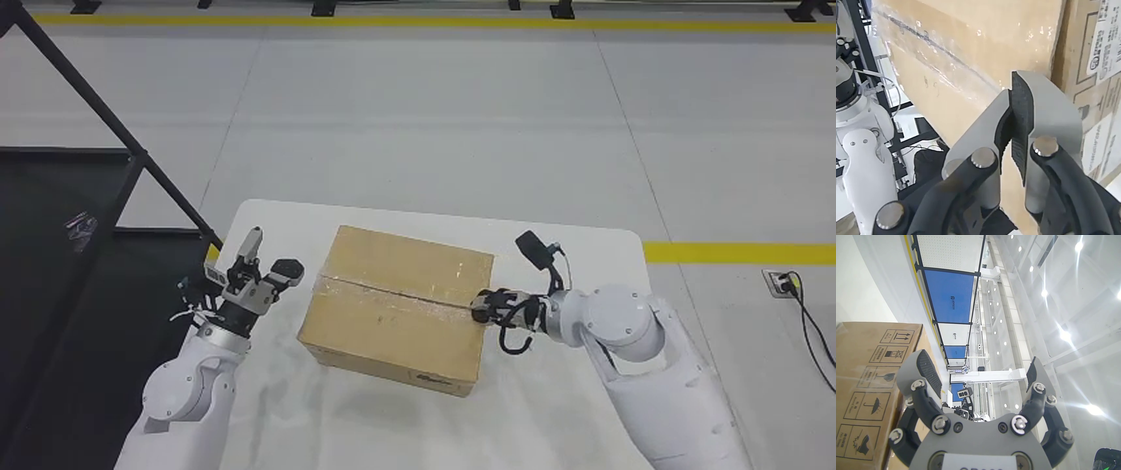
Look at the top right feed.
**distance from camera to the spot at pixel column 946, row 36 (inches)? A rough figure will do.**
7 inches

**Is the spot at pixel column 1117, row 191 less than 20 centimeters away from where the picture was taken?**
No

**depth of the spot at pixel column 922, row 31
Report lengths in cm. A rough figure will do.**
21 centimeters

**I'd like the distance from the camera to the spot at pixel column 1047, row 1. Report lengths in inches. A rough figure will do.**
4 inches

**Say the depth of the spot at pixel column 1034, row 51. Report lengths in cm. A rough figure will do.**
11 centimeters

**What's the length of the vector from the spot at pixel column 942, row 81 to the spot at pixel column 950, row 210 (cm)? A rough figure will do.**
15 centimeters

